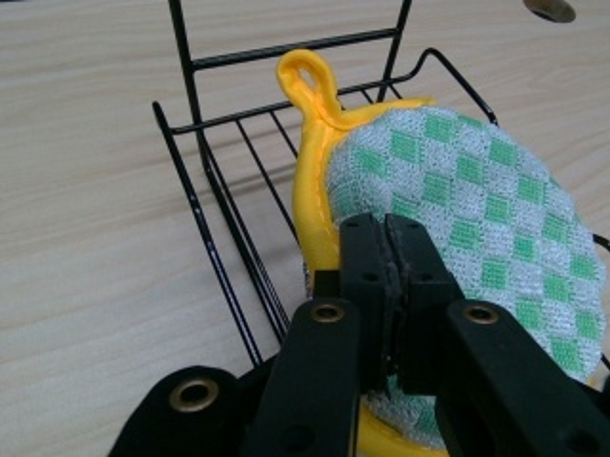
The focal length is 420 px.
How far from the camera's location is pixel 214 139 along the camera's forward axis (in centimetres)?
24.1

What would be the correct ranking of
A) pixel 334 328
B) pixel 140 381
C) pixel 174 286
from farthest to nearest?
pixel 174 286, pixel 140 381, pixel 334 328

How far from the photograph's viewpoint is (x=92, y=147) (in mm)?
233

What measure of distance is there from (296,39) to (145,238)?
18.2cm

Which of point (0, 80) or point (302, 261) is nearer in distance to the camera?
point (302, 261)

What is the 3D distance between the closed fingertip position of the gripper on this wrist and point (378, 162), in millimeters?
30

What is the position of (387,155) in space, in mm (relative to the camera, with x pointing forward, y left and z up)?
(126, -26, 23)

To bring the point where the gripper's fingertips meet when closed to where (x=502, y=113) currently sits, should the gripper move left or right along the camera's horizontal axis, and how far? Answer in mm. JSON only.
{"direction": "right", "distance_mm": 116}

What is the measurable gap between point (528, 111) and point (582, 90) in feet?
0.198

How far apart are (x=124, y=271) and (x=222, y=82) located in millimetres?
135

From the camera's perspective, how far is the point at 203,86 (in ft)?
0.861

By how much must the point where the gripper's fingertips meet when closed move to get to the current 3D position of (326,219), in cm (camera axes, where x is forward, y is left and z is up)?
(1.3, 1.3, 1.0)

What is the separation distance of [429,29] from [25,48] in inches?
10.95

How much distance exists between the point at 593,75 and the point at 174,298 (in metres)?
0.343

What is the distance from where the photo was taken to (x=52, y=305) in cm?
18.6

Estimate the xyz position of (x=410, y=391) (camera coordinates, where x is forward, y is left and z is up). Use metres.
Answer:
(0.081, -0.021, -0.033)

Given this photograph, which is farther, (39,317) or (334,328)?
(39,317)

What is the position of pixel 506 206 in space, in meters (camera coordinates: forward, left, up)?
(0.130, -0.066, 0.007)

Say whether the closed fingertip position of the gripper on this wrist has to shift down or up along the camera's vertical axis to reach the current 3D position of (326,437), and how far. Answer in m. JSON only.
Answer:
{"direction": "down", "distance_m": 0.017}

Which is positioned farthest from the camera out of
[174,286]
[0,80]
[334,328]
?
[0,80]

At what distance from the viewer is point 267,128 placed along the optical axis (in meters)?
0.248

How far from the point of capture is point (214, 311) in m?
0.189

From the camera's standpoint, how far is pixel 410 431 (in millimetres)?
92

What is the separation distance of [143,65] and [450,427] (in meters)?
0.273

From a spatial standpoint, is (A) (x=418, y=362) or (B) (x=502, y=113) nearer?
(A) (x=418, y=362)

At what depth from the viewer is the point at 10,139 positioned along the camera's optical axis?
0.231 metres

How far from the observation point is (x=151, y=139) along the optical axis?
23.8 centimetres
